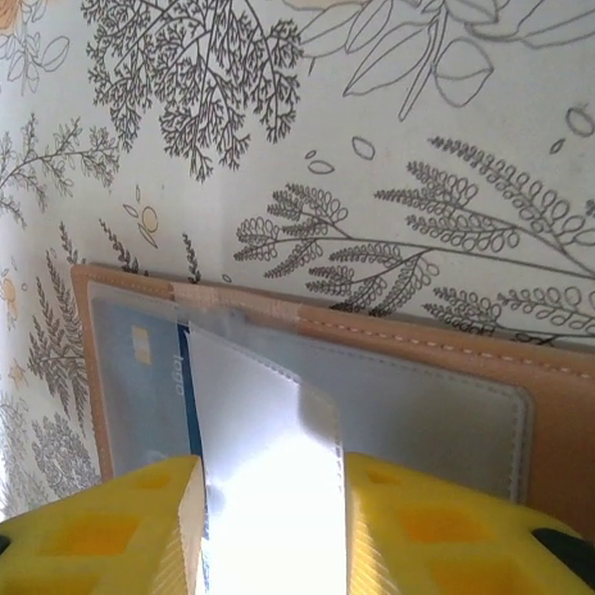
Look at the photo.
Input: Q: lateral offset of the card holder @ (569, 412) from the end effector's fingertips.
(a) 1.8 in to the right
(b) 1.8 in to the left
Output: a
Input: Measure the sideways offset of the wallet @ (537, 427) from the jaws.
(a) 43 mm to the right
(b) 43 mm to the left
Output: a
